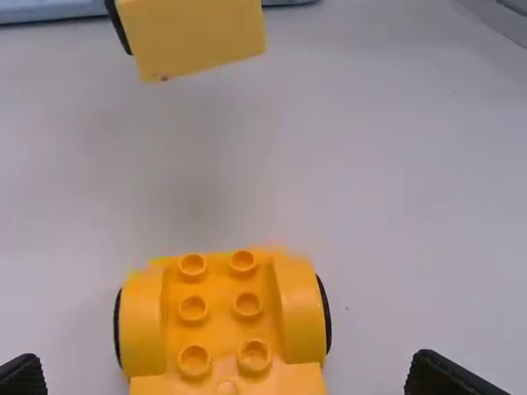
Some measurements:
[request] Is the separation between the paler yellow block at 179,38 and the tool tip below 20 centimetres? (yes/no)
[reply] Yes
